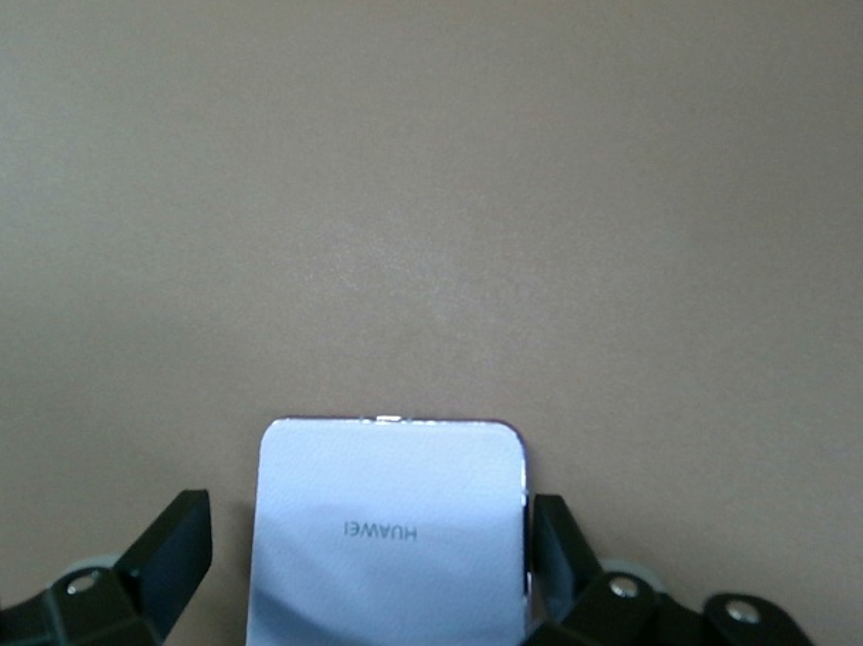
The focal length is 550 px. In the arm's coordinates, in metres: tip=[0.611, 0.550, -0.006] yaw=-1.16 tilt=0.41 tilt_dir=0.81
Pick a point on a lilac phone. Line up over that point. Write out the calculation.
Lilac phone: pixel (390, 534)
Where the gripper would land: (377, 507)
Offset right in the picture ≈ 0.007 m
Offset up in the picture ≈ -0.005 m
Picture right, in the arm's axes = (cos(yaw), sin(yaw)) = (cos(-1.16), sin(-1.16)) = (0.399, -0.917)
Picture up, in the arm's axes = (-sin(yaw), cos(yaw)) = (0.917, 0.399)
Move = offset right × picture right + offset up × picture up = 0.007 × (0.399, -0.917) + (-0.005) × (0.917, 0.399) = (-0.002, -0.008) m
Goal = tip + move = (0.611, 0.550) + (-0.002, -0.008) = (0.609, 0.542) m
Length of the move = √((-0.002)² + (-0.008)²) = 0.008 m
Lined up to begin with (within 0.02 m)? 0.008 < 0.02, so yes
